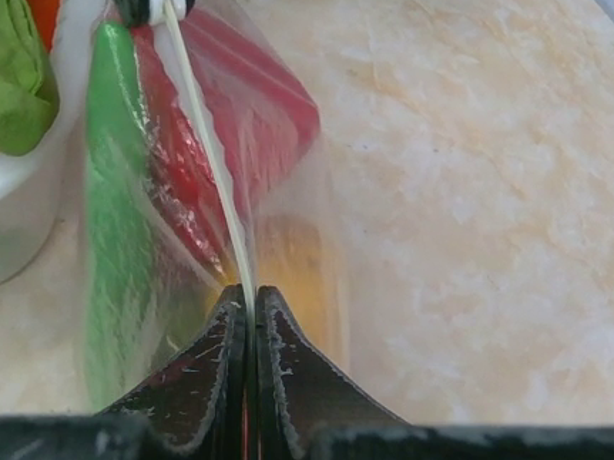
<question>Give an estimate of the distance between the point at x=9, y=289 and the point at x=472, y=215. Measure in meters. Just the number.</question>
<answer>0.308</answer>
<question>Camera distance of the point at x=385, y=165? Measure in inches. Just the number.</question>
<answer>17.5</answer>
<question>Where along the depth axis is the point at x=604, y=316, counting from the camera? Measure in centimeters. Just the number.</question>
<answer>43.5</answer>
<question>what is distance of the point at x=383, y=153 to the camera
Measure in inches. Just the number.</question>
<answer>17.6</answer>
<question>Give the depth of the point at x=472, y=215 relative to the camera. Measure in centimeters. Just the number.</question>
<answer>44.4</answer>
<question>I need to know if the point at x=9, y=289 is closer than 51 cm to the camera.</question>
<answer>yes</answer>
